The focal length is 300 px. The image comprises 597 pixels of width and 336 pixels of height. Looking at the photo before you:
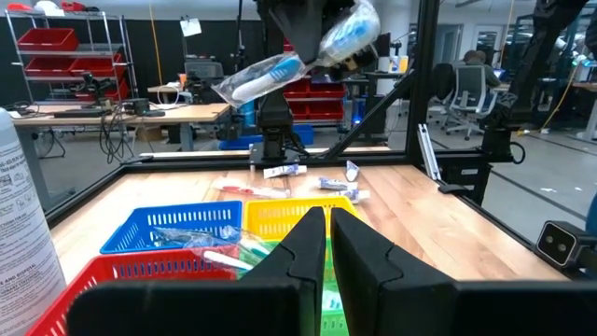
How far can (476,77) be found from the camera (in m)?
3.334

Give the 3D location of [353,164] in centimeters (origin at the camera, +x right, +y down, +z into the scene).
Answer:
(12.3, -1.6, 71.8)

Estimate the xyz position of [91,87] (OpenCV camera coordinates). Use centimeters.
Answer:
(-184.2, -74.3, 263.2)

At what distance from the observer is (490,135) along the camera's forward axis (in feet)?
2.593

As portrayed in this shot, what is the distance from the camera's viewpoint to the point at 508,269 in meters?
0.380

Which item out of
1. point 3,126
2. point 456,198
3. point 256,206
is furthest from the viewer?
point 456,198

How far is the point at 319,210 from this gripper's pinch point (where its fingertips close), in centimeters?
1.0

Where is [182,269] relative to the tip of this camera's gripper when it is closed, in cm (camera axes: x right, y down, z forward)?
(-13.7, 8.5, 21.2)

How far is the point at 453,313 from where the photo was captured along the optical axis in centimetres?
3.6

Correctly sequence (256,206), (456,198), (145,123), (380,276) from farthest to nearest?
(145,123), (456,198), (256,206), (380,276)

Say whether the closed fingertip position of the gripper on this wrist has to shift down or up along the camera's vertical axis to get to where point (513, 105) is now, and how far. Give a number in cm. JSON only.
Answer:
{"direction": "up", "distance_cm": 17.5}

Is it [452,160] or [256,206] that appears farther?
[452,160]

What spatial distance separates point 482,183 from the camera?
805 mm

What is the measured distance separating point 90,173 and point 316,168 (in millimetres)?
3270

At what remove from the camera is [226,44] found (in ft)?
12.028

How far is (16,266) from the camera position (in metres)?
0.238

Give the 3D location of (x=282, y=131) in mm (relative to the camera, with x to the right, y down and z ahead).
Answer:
(-46, -99, 738)

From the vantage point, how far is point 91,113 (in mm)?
2097

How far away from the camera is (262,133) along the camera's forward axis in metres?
0.794

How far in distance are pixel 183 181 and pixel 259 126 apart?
8.35 inches

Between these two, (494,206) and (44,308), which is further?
(494,206)

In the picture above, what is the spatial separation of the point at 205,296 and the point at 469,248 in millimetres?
469

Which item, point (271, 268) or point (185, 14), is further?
point (185, 14)

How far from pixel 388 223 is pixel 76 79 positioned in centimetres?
393.0

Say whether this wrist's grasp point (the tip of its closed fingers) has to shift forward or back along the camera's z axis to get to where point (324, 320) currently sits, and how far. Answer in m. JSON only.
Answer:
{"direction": "forward", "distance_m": 0.138}

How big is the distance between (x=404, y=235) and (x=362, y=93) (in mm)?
3320

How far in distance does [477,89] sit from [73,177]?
4.385 metres
